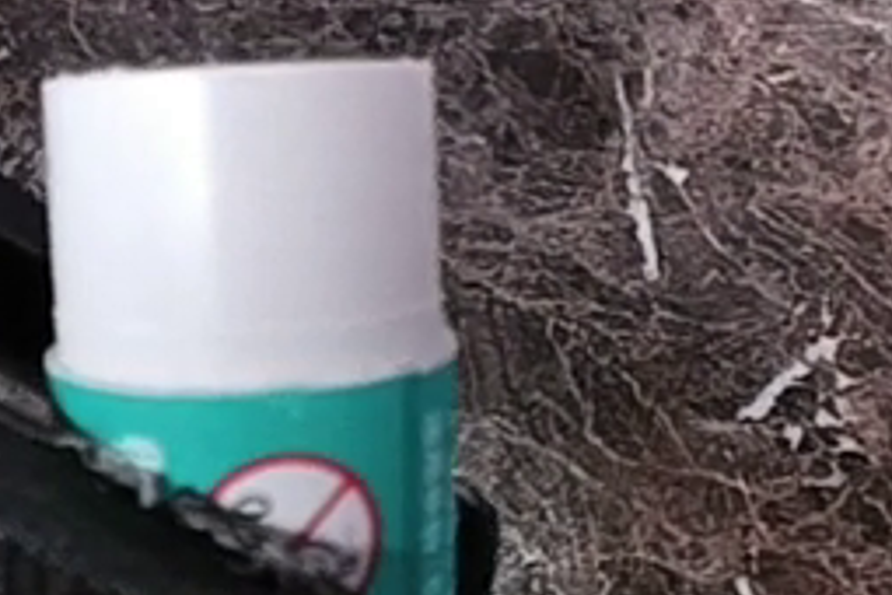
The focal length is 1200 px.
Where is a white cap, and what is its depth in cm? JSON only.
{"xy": [246, 229], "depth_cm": 5.8}
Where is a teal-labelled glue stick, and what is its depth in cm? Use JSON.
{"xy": [253, 334], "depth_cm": 5.9}
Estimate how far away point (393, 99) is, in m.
0.06
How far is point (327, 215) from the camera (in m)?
0.06
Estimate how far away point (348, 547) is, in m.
0.06
